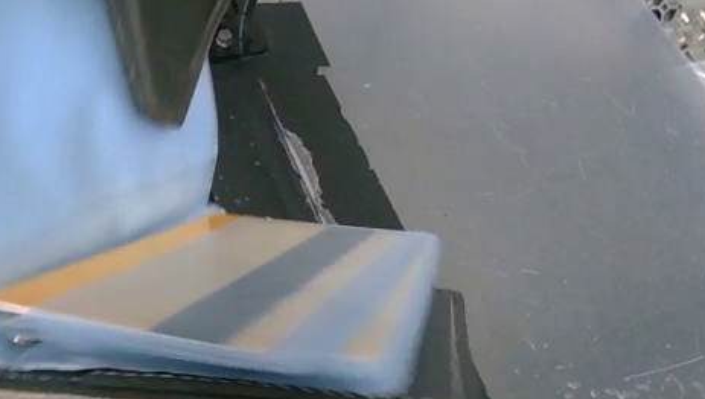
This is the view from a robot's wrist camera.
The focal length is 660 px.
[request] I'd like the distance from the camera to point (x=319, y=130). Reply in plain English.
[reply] The range from the camera to point (x=319, y=130) is 47.0 cm.
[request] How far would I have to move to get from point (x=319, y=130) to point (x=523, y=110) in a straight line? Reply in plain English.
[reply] The straight-line distance between point (x=319, y=130) and point (x=523, y=110) is 18.6 cm.
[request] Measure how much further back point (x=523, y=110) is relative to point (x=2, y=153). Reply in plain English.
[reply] The depth of point (x=523, y=110) minus the depth of point (x=2, y=153) comes out to 44.3 cm.
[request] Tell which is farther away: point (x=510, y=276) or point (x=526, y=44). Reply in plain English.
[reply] Of point (x=510, y=276) and point (x=526, y=44), the one with the larger depth is point (x=526, y=44).
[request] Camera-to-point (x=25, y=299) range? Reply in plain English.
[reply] Looking through the camera, point (x=25, y=299) is about 10.7 cm away.
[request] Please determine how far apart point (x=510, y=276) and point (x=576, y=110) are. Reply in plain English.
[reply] Point (x=576, y=110) lies at a distance from point (x=510, y=276) of about 19.4 cm.
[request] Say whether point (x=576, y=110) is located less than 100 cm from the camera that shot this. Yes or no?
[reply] yes
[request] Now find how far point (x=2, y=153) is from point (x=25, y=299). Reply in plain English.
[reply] The actual distance between point (x=25, y=299) and point (x=2, y=153) is close to 2.8 cm.
